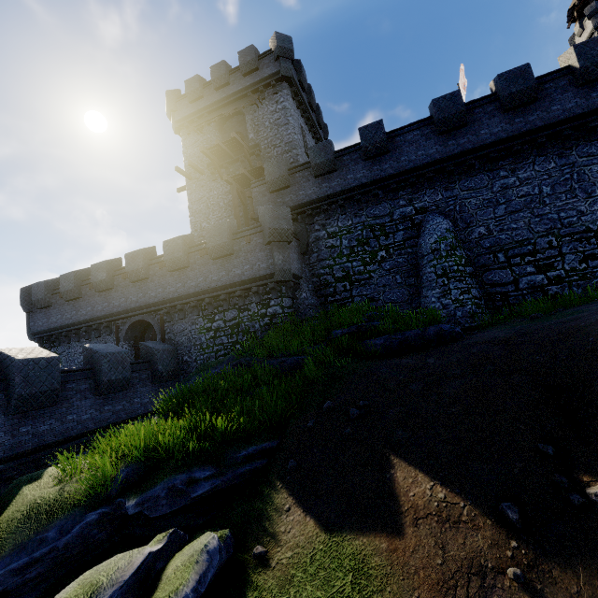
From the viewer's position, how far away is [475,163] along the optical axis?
50.0 feet

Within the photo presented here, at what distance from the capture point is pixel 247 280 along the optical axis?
1581cm

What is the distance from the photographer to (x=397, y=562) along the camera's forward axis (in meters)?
4.36

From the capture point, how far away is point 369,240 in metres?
17.0

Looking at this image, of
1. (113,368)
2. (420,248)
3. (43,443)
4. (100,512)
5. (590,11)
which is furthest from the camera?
(590,11)

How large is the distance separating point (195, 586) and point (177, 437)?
3971 mm

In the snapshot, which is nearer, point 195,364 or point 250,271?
point 250,271

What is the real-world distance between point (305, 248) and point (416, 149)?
8.00 m

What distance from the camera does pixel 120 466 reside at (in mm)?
6859

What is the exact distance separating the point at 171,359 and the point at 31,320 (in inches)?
542

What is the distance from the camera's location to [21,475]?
10391 millimetres

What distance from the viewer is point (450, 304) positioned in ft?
45.0

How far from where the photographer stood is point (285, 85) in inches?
875

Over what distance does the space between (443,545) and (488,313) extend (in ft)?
39.5

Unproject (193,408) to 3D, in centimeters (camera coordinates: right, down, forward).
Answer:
(-295, 308, 838)

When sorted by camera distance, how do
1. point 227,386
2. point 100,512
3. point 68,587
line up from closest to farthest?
point 68,587 → point 100,512 → point 227,386

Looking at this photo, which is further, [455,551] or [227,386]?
[227,386]

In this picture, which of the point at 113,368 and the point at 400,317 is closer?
the point at 400,317

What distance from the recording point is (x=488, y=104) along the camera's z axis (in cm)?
1509

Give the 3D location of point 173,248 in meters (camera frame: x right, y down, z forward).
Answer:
(-7.19, -2.91, 17.11)

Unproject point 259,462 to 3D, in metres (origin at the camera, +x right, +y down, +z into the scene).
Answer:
(-0.93, 3.82, 6.97)

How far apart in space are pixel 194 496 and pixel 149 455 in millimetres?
1479

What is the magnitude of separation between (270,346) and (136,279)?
1070 cm
